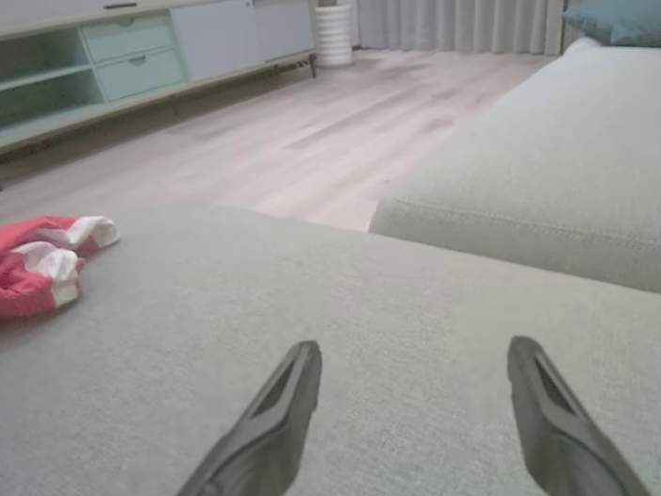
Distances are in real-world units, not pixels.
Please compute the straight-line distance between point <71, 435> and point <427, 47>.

I get 13.3 feet.

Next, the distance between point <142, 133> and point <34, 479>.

Around 7.9 feet.

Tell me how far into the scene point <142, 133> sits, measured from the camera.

Roughly 8.0 feet.

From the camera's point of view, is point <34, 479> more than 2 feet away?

no

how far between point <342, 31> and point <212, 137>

It comes to 5.4 feet.

